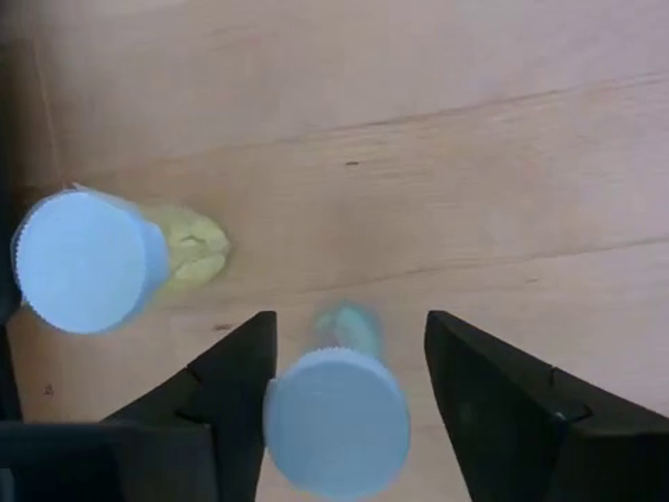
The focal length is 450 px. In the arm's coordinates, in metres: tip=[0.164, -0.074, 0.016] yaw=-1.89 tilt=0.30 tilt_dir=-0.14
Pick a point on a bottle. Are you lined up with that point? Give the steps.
Bottle: pixel (339, 417)
Where the gripper would land: (345, 333)
Offset right in the image ≈ -0.002 m
Offset up in the image ≈ -0.007 m
Image right, in the arm's axes = (cos(yaw), sin(yaw)) = (cos(-1.89), sin(-1.89)) = (-0.314, -0.949)
Image up, in the arm's axes = (-sin(yaw), cos(yaw)) = (0.949, -0.314)
Move = offset right × image right + offset up × image up = -0.002 × (-0.314, -0.949) + (-0.007) × (0.949, -0.314) = (-0.006, 0.004) m
Goal = tip + move = (0.164, -0.074) + (-0.006, 0.004) = (0.158, -0.070) m
Distance to move = √((-0.006)² + 0.004²) = 0.007 m
Lined up (within 0.02 m)? 0.007 < 0.02, so yes
